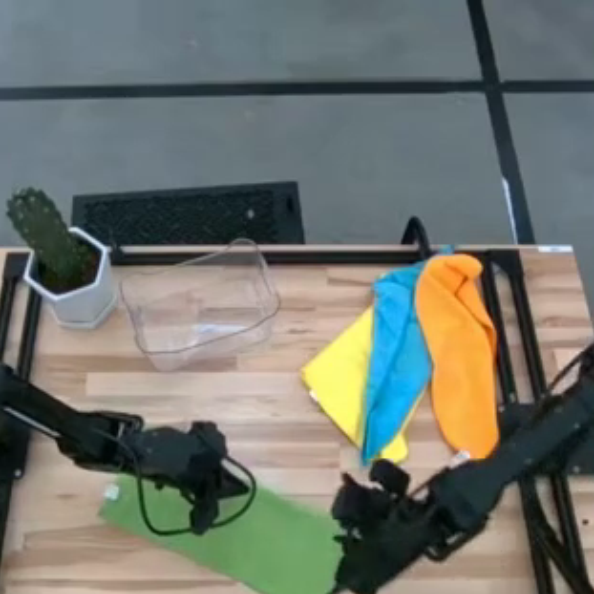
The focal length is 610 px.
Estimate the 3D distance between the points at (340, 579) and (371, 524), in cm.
8.2
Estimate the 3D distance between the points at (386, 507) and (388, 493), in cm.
6.2
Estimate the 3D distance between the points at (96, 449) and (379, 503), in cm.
38.2
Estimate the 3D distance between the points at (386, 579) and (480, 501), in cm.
13.8
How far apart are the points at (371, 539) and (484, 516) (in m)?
0.127
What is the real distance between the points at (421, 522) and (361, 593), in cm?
15.4
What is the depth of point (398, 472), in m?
0.869
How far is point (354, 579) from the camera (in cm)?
78.5
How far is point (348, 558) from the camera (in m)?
0.799
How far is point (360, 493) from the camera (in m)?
0.803
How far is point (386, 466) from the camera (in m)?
0.862
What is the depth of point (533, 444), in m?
0.659
